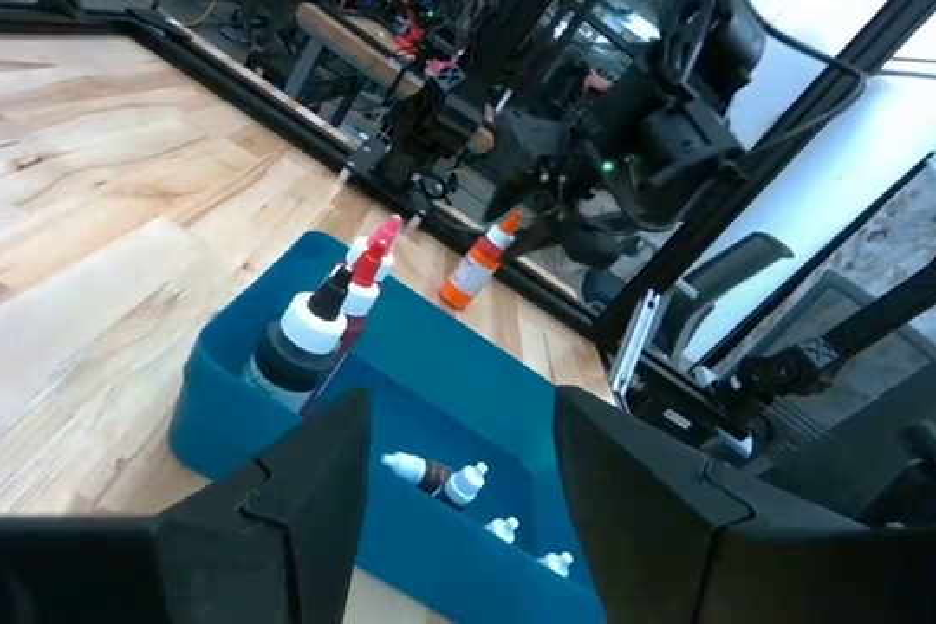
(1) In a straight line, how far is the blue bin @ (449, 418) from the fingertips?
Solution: That's about 33.5 centimetres.
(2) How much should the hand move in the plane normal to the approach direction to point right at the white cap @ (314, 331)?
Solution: Move the gripper 5.6 centimetres to the left and 3.6 centimetres down.
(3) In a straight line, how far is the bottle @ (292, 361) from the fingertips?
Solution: That's about 15.7 centimetres.
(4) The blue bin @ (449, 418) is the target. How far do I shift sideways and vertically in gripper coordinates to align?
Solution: The in-plane displacement from the gripper axis to the blue bin @ (449, 418) amounts to 1.5 centimetres to the right and 16.9 centimetres down.
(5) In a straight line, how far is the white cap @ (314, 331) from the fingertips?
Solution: That's about 15.1 centimetres.
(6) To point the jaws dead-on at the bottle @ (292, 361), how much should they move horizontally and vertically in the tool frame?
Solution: The sideways and vertical offset from the gripper's axis to the bottle @ (292, 361) is 6.6 centimetres to the left and 4.9 centimetres down.
